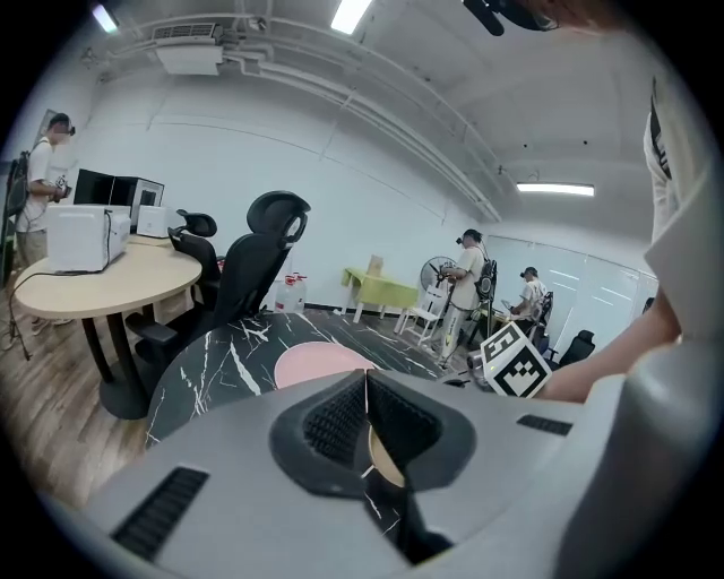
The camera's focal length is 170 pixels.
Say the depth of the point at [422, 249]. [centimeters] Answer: 298 centimeters
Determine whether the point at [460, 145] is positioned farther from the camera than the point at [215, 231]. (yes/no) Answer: Yes
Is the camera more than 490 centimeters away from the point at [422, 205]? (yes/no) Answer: No
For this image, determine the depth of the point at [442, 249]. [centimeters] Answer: 321 centimeters
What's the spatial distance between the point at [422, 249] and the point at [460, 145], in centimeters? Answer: 196 centimeters
